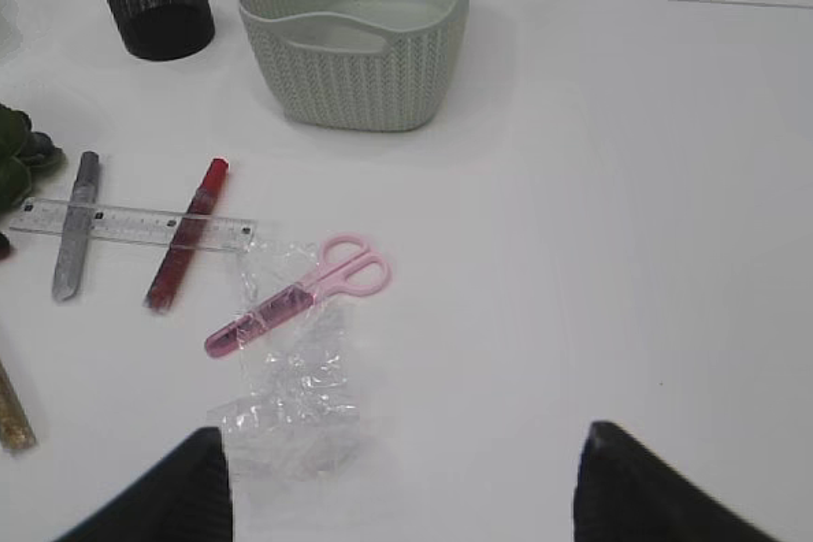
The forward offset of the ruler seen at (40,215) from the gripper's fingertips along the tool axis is 34cm.
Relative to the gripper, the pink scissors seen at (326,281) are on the left.
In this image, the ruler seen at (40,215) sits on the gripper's left.
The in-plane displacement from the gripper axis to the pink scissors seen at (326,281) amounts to 4cm to the left and 9cm down.
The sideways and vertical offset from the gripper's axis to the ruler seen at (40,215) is 23cm to the left and 6cm down.
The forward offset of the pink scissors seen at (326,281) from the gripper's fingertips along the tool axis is 29cm.
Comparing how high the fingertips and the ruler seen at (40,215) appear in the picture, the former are lower.
